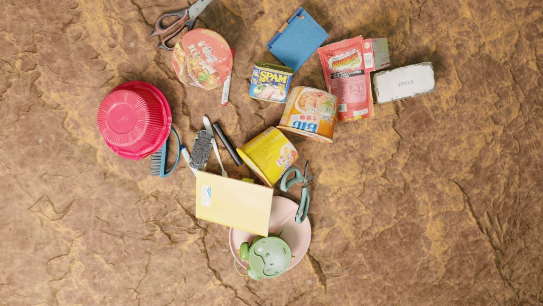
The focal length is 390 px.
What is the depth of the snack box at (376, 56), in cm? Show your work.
Opposite edges: (374, 38), (378, 69)
True span across the line of sight ≈ 8.0 cm
Apparent span = √((378 − 374)² + (69 − 38)²) = 31 px
Depth = focal length × true span / apparent span = 390 × 8.0 / 31 = 100.6 cm
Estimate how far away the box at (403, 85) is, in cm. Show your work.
Opposite edges: (371, 88), (434, 76)
True span across the line of sight ≈ 17.1 cm
Apparent span = √((434 − 371)² + (88 − 76)²) = 64 px
Depth = focal length × true span / apparent span = 390 × 17.1 / 64 = 104.2 cm
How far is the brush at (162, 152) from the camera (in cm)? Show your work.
Opposite edges: (178, 138), (151, 175)
True span across the line of sight ≈ 11.8 cm
Apparent span = √((178 − 151)² + (175 − 138)²) = 46 px
Depth = focal length × true span / apparent span = 390 × 11.8 / 46 = 100.0 cm
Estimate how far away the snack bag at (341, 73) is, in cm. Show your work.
Opposite edges: (339, 41), (359, 119)
True span across the line of sight ≈ 20.9 cm
Apparent span = √((359 − 339)² + (119 − 41)²) = 81 px
Depth = focal length × true span / apparent span = 390 × 20.9 / 81 = 100.6 cm
